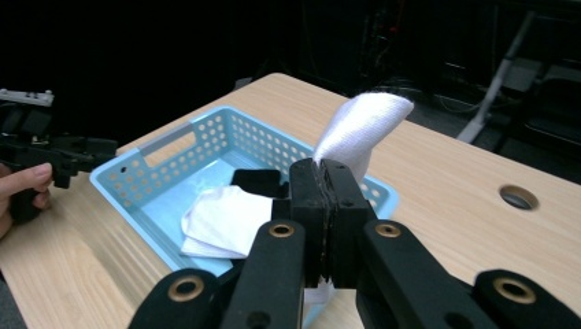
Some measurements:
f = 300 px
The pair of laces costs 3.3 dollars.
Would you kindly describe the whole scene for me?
A black gripper holds a white cloth item over a light blue basket on a wooden table. Another white cloth item and something black lie in the basket. A hand beside a dark device is visible at the left, and the background is mostly dark.
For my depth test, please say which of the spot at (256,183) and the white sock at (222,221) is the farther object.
the spot at (256,183)
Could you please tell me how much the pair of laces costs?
The pair of laces costs 3.3 dollars.
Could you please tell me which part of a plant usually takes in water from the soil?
The roots
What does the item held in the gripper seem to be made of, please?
Soft knitted fabric
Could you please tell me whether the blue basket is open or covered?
The blue basket is open at the top.
